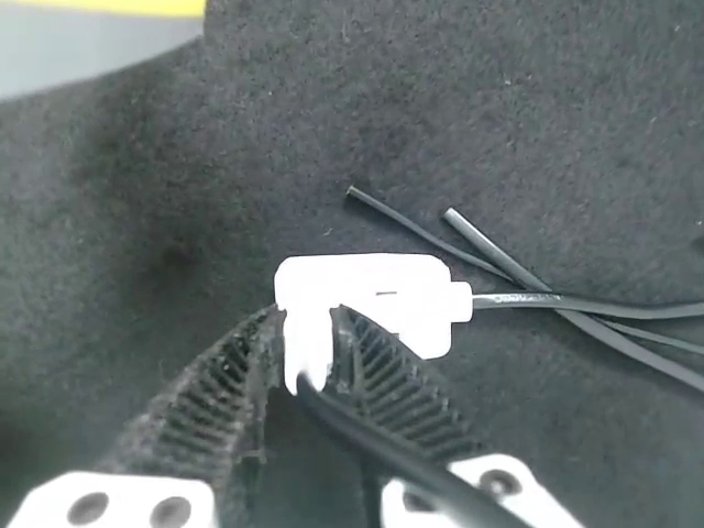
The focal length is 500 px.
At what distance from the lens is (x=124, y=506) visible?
2.78 inches

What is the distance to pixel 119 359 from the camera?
154mm

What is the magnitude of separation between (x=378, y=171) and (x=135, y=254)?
0.259 feet

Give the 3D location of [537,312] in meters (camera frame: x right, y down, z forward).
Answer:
(0.062, 0.018, 0.161)

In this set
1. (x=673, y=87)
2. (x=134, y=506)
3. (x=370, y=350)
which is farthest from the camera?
(x=673, y=87)

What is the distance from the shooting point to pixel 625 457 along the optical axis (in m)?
0.164

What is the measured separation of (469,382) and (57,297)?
5.13 inches

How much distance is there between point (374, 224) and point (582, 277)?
0.227ft

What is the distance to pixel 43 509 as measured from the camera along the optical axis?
7.0 cm

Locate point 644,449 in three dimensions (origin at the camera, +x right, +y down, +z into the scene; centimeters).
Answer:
(9.8, 6.3, 16.5)

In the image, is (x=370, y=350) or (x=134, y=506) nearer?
(x=134, y=506)

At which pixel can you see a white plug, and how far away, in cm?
(385,290), 14.0 cm

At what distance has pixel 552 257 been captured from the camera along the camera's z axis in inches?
6.33

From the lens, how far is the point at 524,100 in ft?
0.520

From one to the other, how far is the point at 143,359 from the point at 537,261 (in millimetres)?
128

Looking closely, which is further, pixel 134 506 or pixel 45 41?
pixel 45 41

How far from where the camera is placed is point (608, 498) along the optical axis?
165 millimetres

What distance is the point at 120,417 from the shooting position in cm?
15.5
